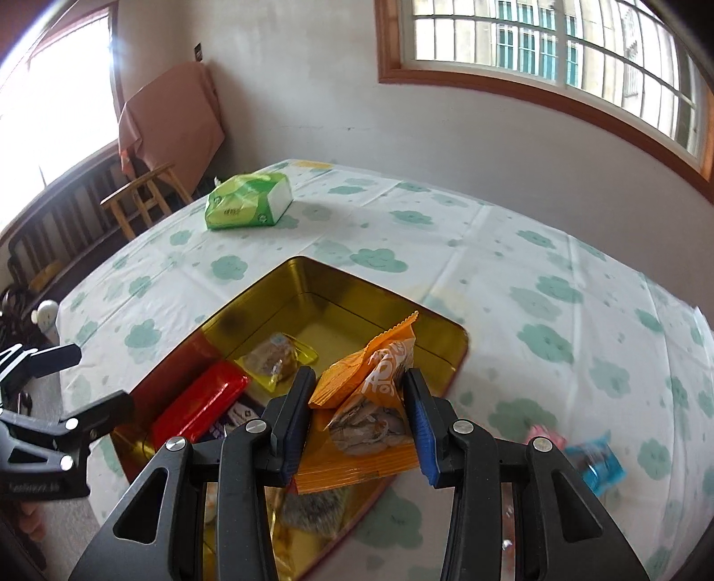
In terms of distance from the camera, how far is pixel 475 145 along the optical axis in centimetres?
90.0

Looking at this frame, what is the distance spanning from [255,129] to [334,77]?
816 mm

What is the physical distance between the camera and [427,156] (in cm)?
105.9

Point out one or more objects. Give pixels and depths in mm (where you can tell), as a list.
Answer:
- blue packet [595, 462]
- orange snack packet [373, 393]: 98 mm
- pink packet [537, 431]: 149 mm
- open gold tin [312, 276]: 262 mm

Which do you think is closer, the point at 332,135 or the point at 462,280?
the point at 462,280

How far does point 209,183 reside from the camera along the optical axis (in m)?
2.21

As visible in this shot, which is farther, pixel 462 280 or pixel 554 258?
pixel 554 258

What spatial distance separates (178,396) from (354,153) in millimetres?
1387

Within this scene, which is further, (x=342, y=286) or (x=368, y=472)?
(x=342, y=286)

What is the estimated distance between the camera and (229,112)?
5.294 ft

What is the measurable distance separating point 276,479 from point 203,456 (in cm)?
2.4

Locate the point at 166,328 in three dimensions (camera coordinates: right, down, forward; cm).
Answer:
(-22.6, 3.0, 26.6)

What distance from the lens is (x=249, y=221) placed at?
0.40 m

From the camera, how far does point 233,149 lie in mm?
1846

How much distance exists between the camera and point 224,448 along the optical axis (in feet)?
0.21

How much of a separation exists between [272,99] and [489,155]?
1.34 metres

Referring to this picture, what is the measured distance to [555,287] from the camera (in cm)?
28.1

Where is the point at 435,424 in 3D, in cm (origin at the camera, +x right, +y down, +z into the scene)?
(2.4, 3.8, 7.8)
